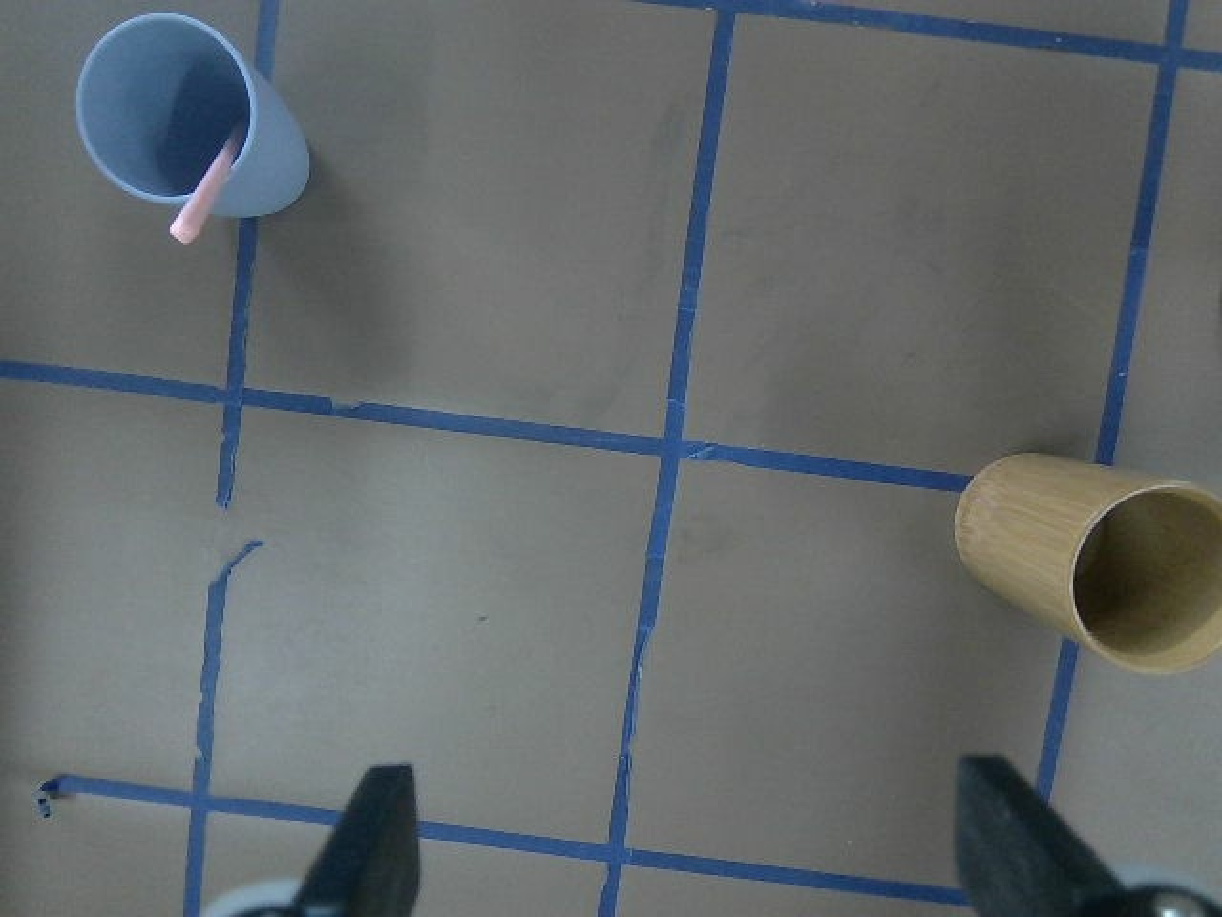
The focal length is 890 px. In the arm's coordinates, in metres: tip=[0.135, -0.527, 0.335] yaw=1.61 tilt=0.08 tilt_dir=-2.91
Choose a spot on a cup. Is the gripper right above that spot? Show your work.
Cup: pixel (182, 117)
Where the gripper would land: (648, 542)
Offset right in the image ≈ -0.229 m
Offset up in the image ≈ 0.225 m
Image right, in the arm's axes = (cos(yaw), sin(yaw)) = (cos(1.61), sin(1.61)) = (-0.039, 0.999)
Image up, in the arm's axes = (-sin(yaw), cos(yaw)) = (-0.999, -0.039)
Move = offset right × image right + offset up × image up = -0.229 × (-0.039, 0.999) + 0.225 × (-0.999, -0.039) = (-0.216, -0.238) m
Target = tip + move = (0.135, -0.527) + (-0.216, -0.238) = (-0.081, -0.765) m
Distance to move = √((-0.216)² + (-0.238)²) = 0.321 m
Lined up (within 0.02 m)? 0.321 ≥ 0.02, so no
